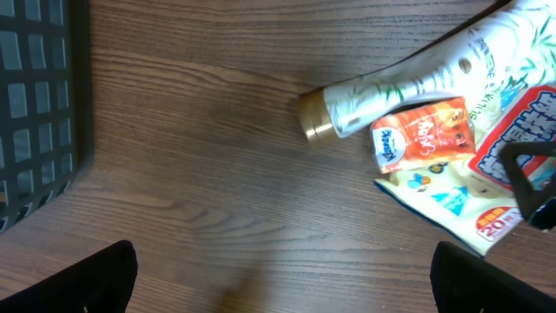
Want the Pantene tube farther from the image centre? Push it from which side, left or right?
left
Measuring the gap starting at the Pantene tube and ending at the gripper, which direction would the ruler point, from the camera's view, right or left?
left
